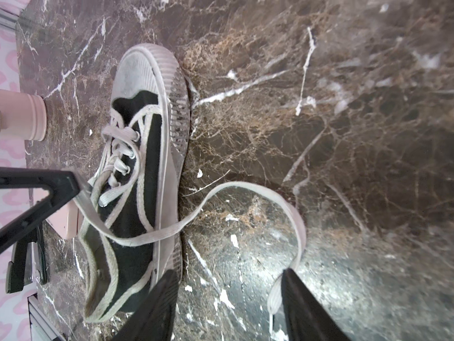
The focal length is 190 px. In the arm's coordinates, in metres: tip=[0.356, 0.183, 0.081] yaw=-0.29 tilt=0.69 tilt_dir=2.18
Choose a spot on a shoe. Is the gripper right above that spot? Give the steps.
Shoe: pixel (126, 201)
Going straight down, the gripper lands at: (274, 233)
Offset right in the picture ~ -0.107 m
Offset up in the picture ~ 0.022 m
Picture right, in the arm's axes = (cos(yaw), sin(yaw)) = (cos(-0.29), sin(-0.29)) = (0.958, -0.286)
Picture up, in the arm's axes = (-sin(yaw), cos(yaw)) = (0.286, 0.958)
Move = offset right * picture right + offset up * picture up = -0.107 * (0.958, -0.286) + 0.022 * (0.286, 0.958) = (-0.096, 0.052) m
New position = tip + move = (0.356, 0.183) + (-0.096, 0.052) = (0.260, 0.235) m
Length of the move = sqrt((-0.096)**2 + 0.052**2) = 0.109 m
Lined up (within 0.02 m)? 0.109 >= 0.02, so no
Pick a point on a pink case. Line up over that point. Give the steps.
Pink case: pixel (65, 220)
Going straight down, the gripper lands at: (274, 233)
Offset right in the picture ~ -0.334 m
Offset up in the picture ~ -0.036 m (measured in the arm's xy plane; from this camera angle, the point appears above the landing spot)
Picture right, in the arm's axes = (cos(yaw), sin(yaw)) = (cos(-0.29), sin(-0.29)) = (0.958, -0.286)
Picture up, in the arm's axes = (-sin(yaw), cos(yaw)) = (0.286, 0.958)
Move = offset right * picture right + offset up * picture up = -0.334 * (0.958, -0.286) + (-0.036) * (0.286, 0.958) = (-0.330, 0.061) m
New position = tip + move = (0.356, 0.183) + (-0.330, 0.061) = (0.026, 0.244) m
Length of the move = sqrt((-0.330)**2 + 0.061**2) = 0.336 m
Lined up to begin with (within 0.02 m)? 0.336 >= 0.02, so no
